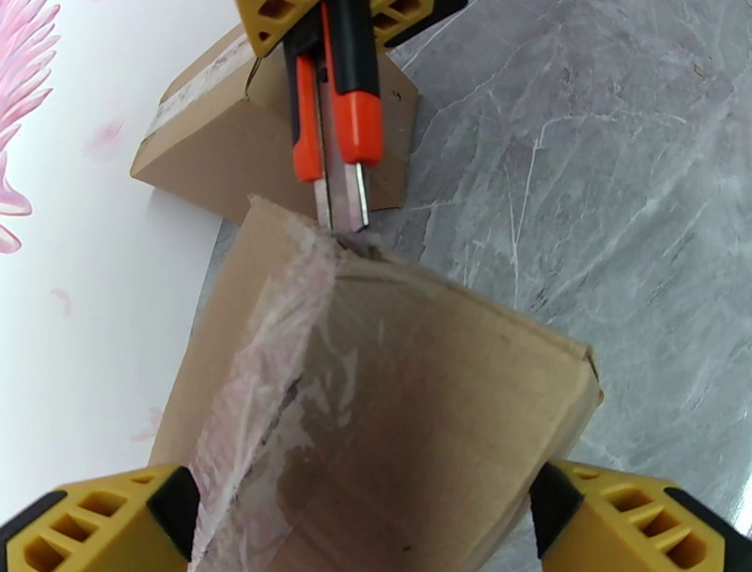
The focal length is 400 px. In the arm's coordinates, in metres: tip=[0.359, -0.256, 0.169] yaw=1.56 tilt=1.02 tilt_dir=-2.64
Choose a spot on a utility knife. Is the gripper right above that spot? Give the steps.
Utility knife: at (343, 113)
Where the gripper would land: (397, 485)
Error right in the picture: about 0.009 m (measured parallel to the ground, though from here the point appears left of the landing spot)
Error up in the picture: about 0.094 m
Picture right, in the arm's axes = (cos(yaw), sin(yaw)) = (cos(1.56), sin(1.56)) = (0.011, 1.000)
Picture up, in the arm's axes = (-sin(yaw), cos(yaw)) = (-1.000, 0.011)
Move = error right * picture right + error up * picture up = 0.009 * (0.011, 1.000) + 0.094 * (-1.000, 0.011) = (-0.094, 0.010) m
Target = tip + move = (0.359, -0.256) + (-0.094, 0.010) = (0.265, -0.246) m
Length of the move = sqrt((-0.094)^2 + 0.010^2) = 0.095 m
Lined up (within 0.02 m)? 0.095 >= 0.02, so no
